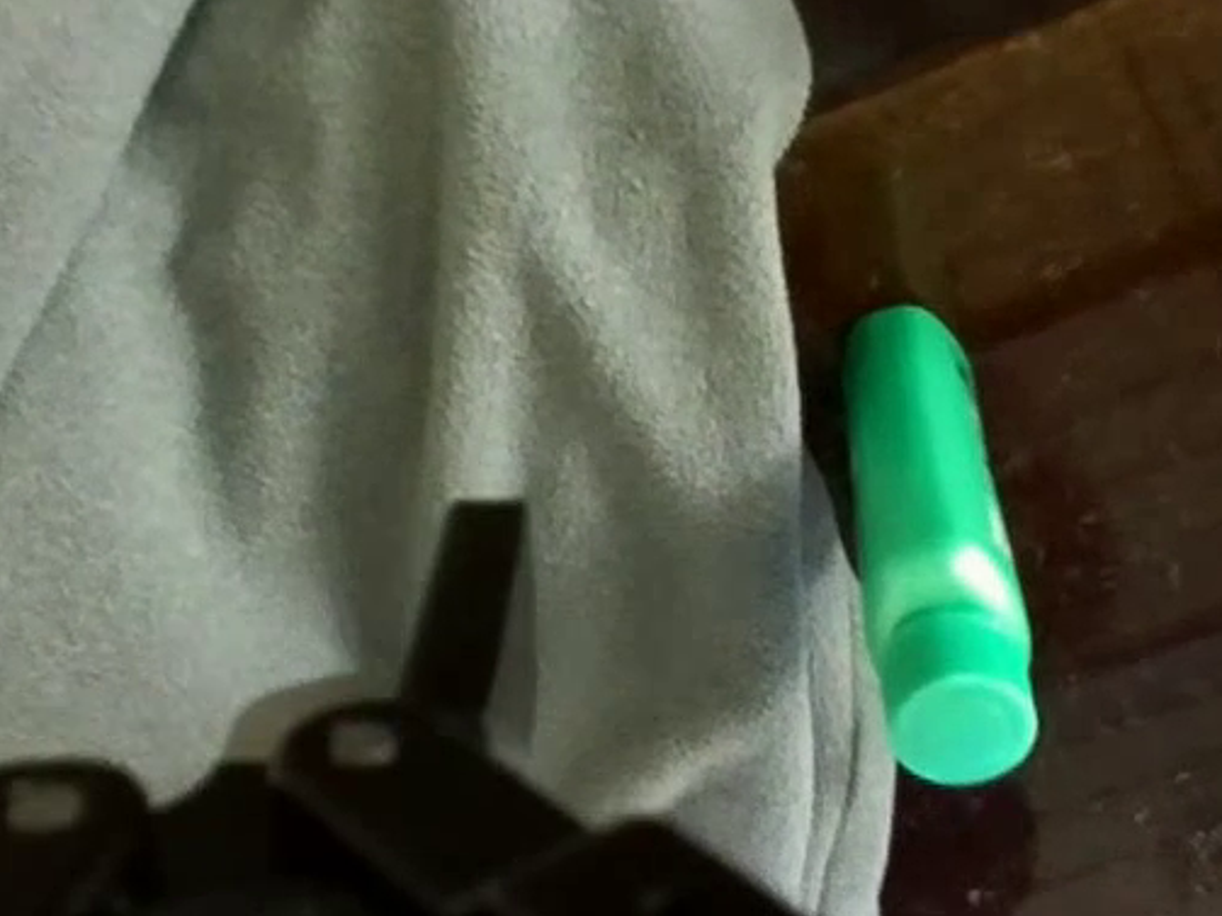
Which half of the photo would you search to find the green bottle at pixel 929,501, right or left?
right
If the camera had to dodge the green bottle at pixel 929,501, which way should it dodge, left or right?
left
